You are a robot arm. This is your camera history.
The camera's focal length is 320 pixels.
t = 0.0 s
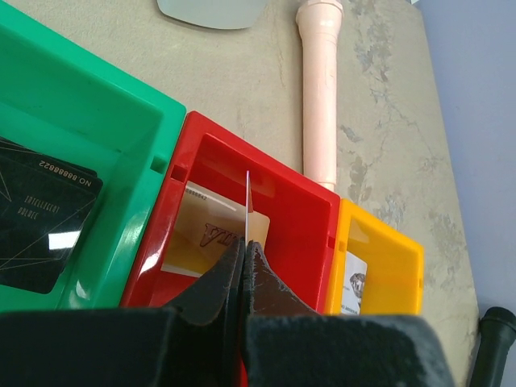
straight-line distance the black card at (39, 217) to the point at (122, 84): 77 millimetres
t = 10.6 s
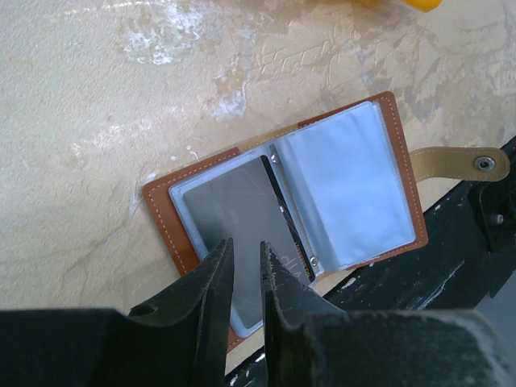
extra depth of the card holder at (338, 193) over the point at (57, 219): 52 millimetres
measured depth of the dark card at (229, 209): 170 millimetres
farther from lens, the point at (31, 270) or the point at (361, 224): the point at (361, 224)
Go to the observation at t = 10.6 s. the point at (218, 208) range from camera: 167 millimetres
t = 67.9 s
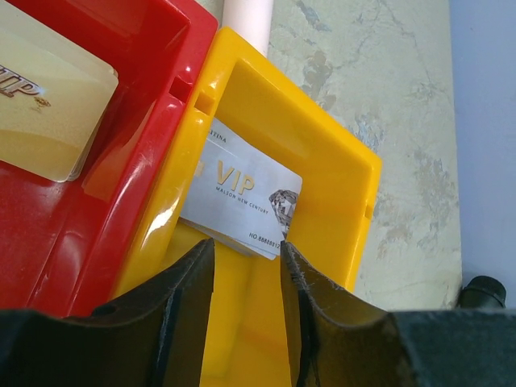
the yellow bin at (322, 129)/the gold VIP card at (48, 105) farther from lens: the yellow bin
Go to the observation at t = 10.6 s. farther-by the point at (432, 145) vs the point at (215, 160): 98 millimetres
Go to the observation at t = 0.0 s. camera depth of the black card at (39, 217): 152 millimetres
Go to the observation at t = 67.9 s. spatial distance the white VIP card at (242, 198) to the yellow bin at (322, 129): 59 millimetres
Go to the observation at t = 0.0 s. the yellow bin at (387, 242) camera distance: 259 millimetres
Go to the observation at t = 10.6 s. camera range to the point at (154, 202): 157 millimetres
